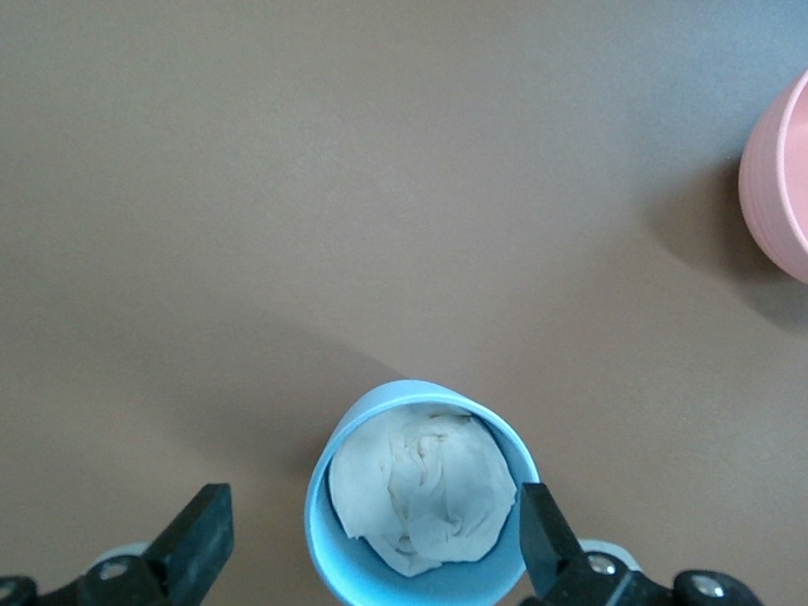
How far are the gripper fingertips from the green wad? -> not in this picture
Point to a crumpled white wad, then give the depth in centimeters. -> (423, 494), 18.6 cm
